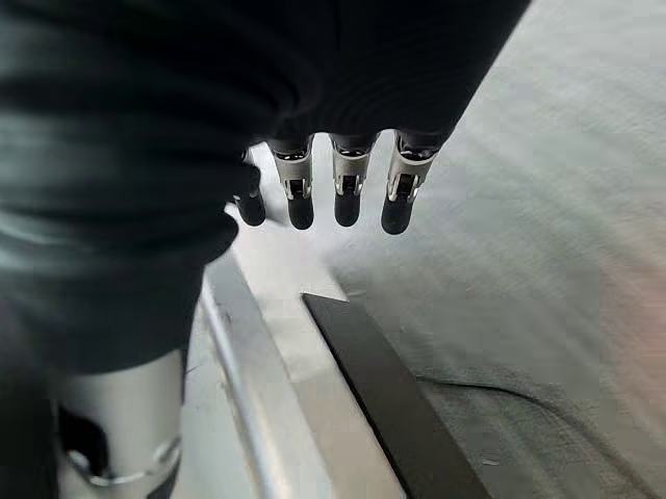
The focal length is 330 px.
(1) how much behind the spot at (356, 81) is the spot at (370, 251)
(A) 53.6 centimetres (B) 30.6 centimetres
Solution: (A) 53.6 centimetres
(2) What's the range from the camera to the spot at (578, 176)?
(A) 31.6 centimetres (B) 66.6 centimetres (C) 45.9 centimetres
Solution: (C) 45.9 centimetres
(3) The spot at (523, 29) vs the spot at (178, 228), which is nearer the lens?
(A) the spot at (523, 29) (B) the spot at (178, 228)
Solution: (B) the spot at (178, 228)
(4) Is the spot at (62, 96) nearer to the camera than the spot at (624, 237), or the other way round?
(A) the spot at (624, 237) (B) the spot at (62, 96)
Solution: (B) the spot at (62, 96)
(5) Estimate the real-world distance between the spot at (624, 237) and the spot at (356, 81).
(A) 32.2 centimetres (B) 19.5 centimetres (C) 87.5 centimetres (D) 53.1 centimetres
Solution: (D) 53.1 centimetres
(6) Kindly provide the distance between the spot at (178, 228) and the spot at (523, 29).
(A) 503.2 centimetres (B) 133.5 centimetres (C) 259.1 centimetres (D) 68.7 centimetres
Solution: (D) 68.7 centimetres
